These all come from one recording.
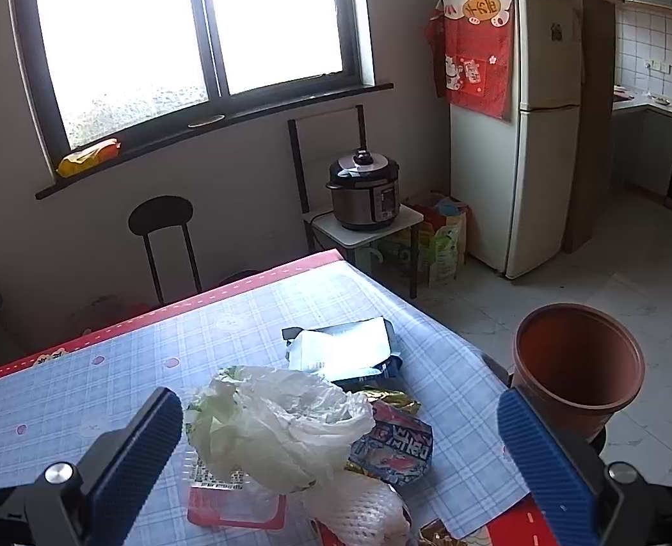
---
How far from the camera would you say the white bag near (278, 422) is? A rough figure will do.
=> 335 mm
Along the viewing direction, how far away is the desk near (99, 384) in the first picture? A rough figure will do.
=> 612 mm
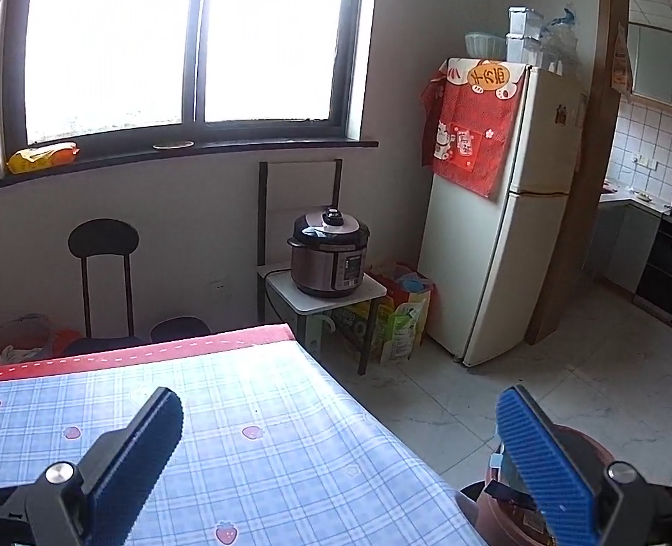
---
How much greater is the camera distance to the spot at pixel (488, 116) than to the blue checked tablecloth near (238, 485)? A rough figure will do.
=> 988 mm
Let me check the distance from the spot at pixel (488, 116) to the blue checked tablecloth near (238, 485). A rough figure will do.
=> 1513 mm
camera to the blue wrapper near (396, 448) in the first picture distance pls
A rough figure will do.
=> 437 mm
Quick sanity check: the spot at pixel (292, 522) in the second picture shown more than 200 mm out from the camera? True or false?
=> true
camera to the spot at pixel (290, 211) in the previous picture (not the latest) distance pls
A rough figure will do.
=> 1763 mm
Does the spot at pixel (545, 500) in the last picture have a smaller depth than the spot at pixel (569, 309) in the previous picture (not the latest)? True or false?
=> true
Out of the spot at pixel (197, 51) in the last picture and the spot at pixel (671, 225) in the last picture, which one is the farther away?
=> the spot at pixel (671, 225) in the last picture
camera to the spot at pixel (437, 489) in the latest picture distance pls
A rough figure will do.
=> 390 mm
